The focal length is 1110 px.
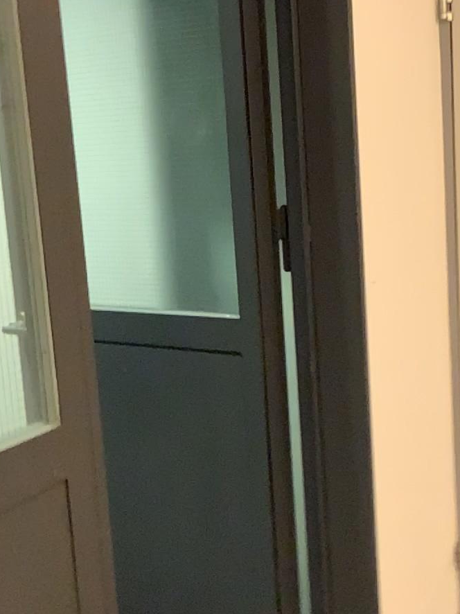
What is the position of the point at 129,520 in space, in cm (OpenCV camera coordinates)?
(-25, 54, 281)

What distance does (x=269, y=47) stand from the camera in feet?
7.78

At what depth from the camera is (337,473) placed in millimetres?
2463

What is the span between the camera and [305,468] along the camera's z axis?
2482mm

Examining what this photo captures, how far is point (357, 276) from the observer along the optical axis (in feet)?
7.93

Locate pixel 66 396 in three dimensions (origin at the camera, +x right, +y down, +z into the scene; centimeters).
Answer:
(-24, 13, 164)

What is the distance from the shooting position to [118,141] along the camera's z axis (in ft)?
8.84

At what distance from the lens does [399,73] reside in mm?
2683

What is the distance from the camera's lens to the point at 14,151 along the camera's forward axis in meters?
1.55

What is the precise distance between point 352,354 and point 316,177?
0.39 metres

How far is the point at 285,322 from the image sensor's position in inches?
97.2

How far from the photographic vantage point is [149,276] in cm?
268

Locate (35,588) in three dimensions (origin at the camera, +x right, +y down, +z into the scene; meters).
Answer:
(-0.27, 0.40, 1.58)
